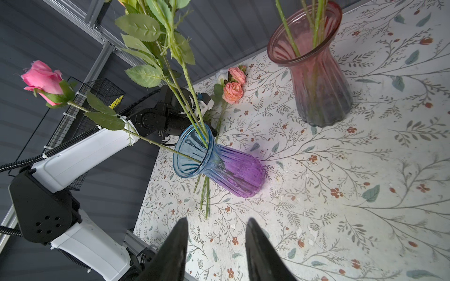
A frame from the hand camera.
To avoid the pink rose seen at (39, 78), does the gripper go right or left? Right.
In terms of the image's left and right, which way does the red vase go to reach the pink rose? Left.
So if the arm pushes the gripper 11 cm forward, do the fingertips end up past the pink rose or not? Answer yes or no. No.
